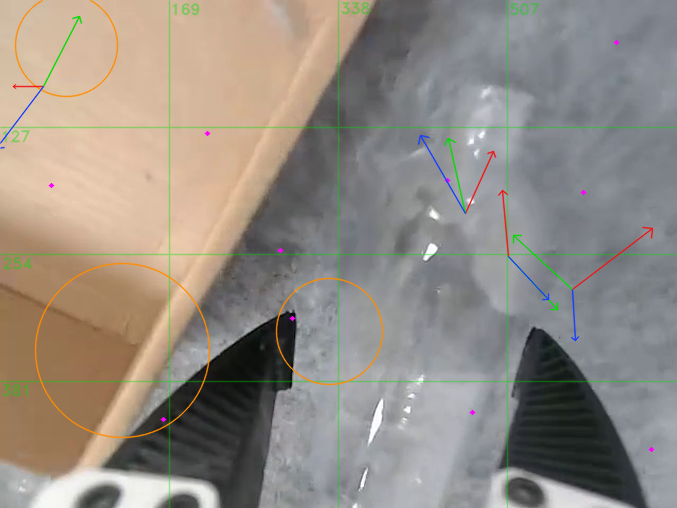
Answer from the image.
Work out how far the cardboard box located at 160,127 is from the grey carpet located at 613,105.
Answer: ~122 mm
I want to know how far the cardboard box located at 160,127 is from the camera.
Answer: ~128 mm
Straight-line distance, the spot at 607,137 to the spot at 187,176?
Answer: ~116 mm
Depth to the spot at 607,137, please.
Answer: ~131 mm
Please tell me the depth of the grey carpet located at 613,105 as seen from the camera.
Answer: ~128 mm
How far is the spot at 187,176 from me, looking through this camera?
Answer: ~132 mm
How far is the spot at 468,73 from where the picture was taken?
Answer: ~125 mm
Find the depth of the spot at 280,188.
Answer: ~134 mm
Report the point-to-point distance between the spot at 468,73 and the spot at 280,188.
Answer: ~59 mm
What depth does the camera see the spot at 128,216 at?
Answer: ~134 mm
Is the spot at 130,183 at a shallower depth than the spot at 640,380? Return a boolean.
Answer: true
